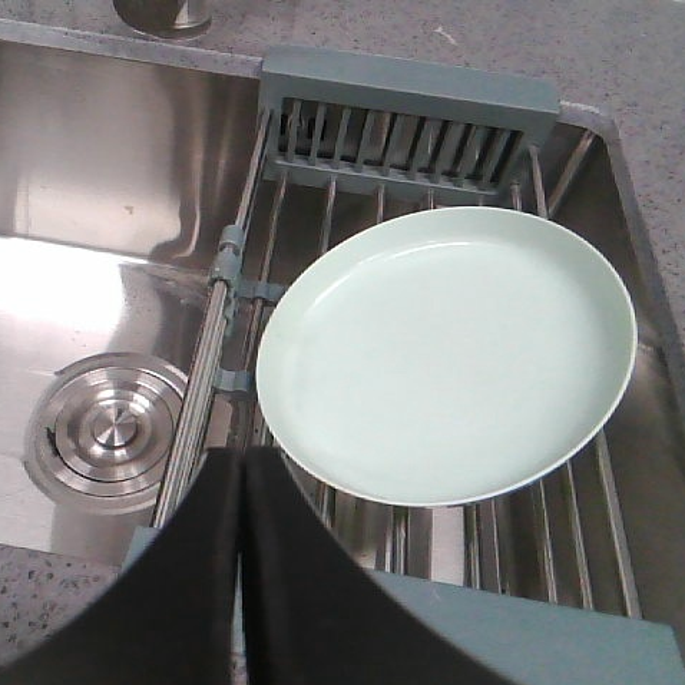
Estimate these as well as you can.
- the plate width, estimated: 18.1 cm
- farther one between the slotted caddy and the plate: The slotted caddy
